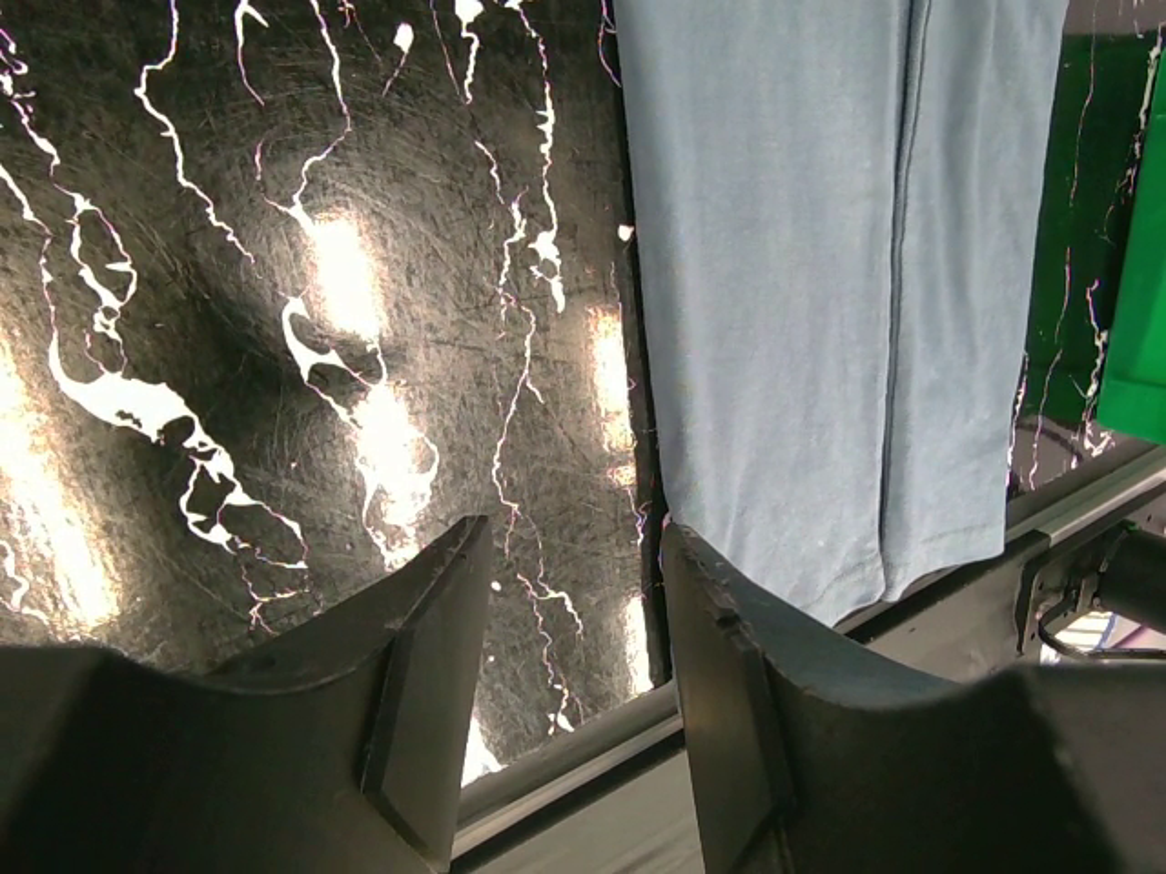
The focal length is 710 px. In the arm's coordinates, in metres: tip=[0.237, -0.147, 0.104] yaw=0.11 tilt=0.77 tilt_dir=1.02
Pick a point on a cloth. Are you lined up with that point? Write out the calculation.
Cloth: pixel (840, 155)
Where the gripper would land if lowered straight down: (426, 430)
Error right in the image ≈ 0.166 m
Error up in the image ≈ 0.092 m
Image right, in the arm's axes = (cos(yaw), sin(yaw)) = (cos(0.11), sin(0.11)) = (0.994, 0.110)
Image up, in the arm's axes = (-sin(yaw), cos(yaw)) = (-0.110, 0.994)
Move = error right * image right + error up * image up = 0.166 * (0.994, 0.110) + 0.092 * (-0.110, 0.994) = (0.155, 0.110) m
Goal = tip + move = (0.237, -0.147) + (0.155, 0.110) = (0.392, -0.037) m
Length of the move = sqrt(0.155^2 + 0.110^2) = 0.190 m
Lined up (within 0.02 m)? 0.190 >= 0.02, so no
